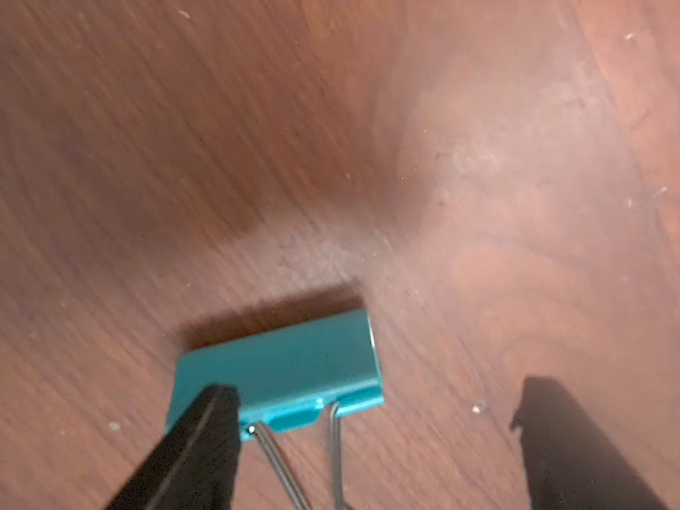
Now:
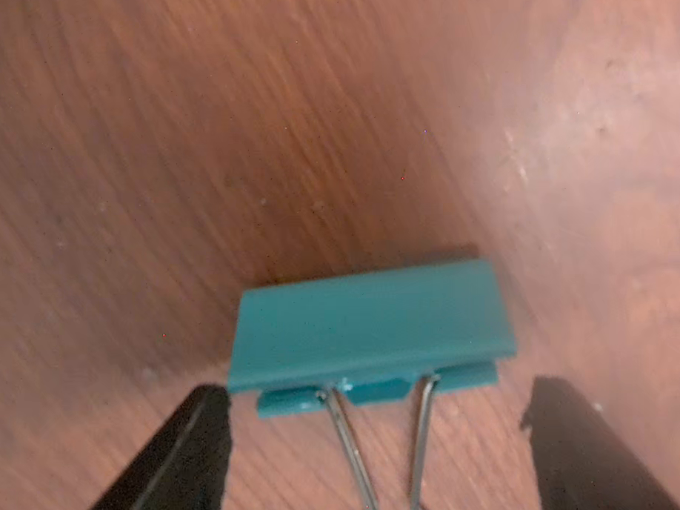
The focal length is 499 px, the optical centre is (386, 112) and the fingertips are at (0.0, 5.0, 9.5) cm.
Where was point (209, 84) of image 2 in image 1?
[138, 206]
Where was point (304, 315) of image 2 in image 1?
[226, 369]
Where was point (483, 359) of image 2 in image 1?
[374, 384]
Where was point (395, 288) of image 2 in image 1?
[296, 340]
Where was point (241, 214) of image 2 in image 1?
[173, 297]
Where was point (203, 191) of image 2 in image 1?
[141, 283]
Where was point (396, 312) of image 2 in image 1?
[296, 359]
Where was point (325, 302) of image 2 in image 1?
[243, 357]
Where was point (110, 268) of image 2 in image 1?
[74, 349]
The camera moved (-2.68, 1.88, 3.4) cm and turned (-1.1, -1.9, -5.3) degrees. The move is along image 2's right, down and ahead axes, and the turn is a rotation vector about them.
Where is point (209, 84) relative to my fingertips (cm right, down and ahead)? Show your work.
In image 1: (138, 206)
Lens distortion: small, but non-square pixels can throw off triangulation
Depth by eye: about 9.4 cm
Right of the camera = (x - centre x) * depth / focal length = (209 - 386) * 9.4 / 499 = -3.3 cm
Down from the camera = (y - centre y) * depth / focal length = (84 - 112) * 9.4 / 499 = -0.5 cm
From the fingertips = (right, down, depth) - fingertips = (-3.3, -0.5, 9.4) - (0.0, 5.0, 9.5) = (-3.3, -5.5, -0.1) cm
If I closed now, would that point be between the fingertips? no
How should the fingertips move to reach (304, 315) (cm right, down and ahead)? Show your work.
In image 1: (226, 369)
Lens distortion: small
Without the rotation = (226, 369) rotated by (1.1, 1.9, 5.3) degrees = (223, 340)
Parallax in x = 223 - 304 = -81 px
Pixels from centre = 223 - 386 = -163 px
Depth = (focal length * move right - pixels from centre * move ahead) / parallax = (499 * (-2.68) - (-163) * 3.4) / (-81) = (-1337.32 - (-554.2)) / (-81) = -783.12 / (-81) = 9.7 cm
Right of the camera: about -1.6 cm
Down from the camera: about 3.7 cm
From the fingertips = (right, down, depth) - fingertips = (-1.6, 3.7, 9.7) - (0.0, 5.0, 9.5) = (-1.6, -1.3, 0.2) cm
If I closed now, would that point be between the fingertips? maybe
